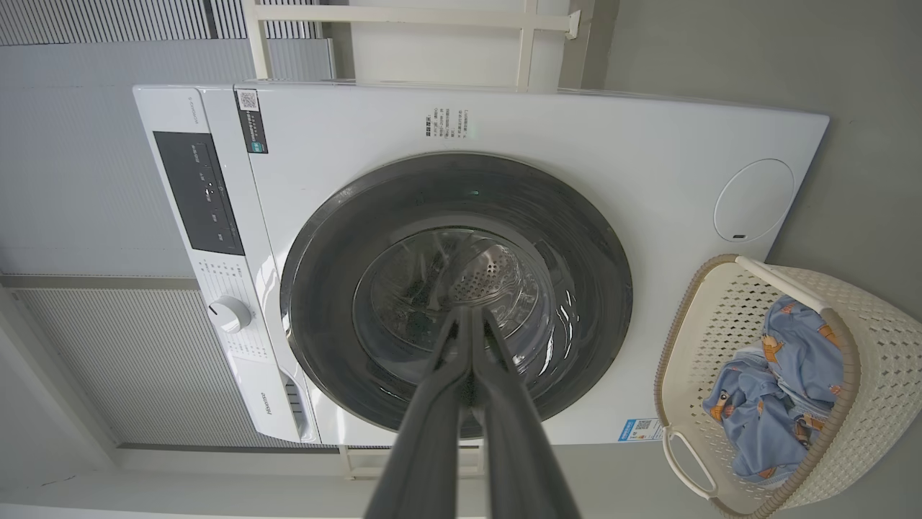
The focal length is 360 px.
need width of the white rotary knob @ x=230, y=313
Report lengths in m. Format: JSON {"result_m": 0.050}
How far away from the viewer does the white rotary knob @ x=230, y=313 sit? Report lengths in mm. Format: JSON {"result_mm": 488}
